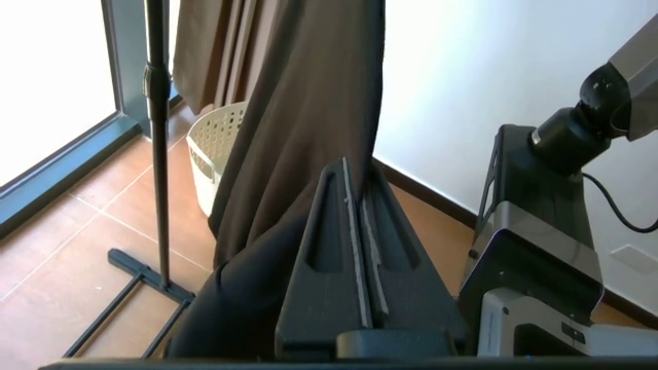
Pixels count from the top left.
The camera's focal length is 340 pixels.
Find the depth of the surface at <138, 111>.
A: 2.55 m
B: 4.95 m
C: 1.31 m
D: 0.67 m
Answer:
C
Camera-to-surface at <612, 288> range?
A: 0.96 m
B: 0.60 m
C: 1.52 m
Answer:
C
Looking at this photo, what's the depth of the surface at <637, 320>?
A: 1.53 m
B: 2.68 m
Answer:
A
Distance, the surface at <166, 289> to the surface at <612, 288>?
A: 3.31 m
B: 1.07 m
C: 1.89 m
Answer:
C
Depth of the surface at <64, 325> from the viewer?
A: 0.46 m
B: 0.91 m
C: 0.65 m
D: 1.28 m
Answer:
B
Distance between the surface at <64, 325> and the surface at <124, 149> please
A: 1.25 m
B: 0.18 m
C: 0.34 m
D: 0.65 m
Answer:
D
